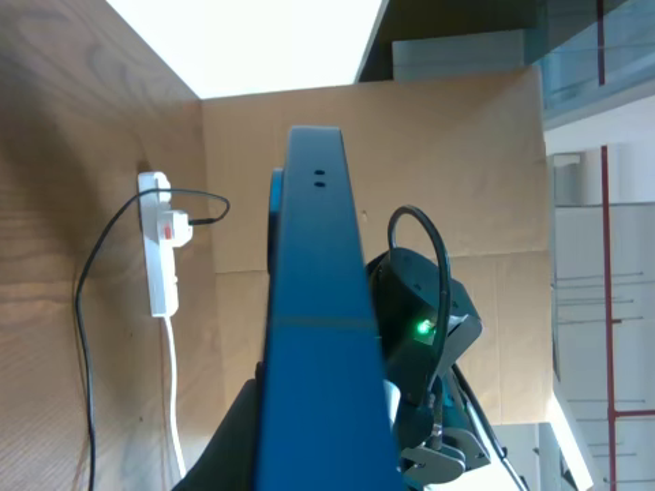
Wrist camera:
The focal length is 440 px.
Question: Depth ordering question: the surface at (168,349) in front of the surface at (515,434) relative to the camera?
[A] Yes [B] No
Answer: [A]

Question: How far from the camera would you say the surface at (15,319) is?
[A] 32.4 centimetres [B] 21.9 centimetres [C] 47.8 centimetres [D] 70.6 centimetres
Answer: [A]

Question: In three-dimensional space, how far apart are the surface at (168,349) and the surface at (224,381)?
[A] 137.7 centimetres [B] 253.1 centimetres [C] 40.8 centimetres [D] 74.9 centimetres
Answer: [C]

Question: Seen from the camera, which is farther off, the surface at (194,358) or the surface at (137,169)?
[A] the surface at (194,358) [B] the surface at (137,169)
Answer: [A]

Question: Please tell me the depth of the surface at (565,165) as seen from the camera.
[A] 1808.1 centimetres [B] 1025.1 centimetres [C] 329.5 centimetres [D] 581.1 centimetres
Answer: [C]

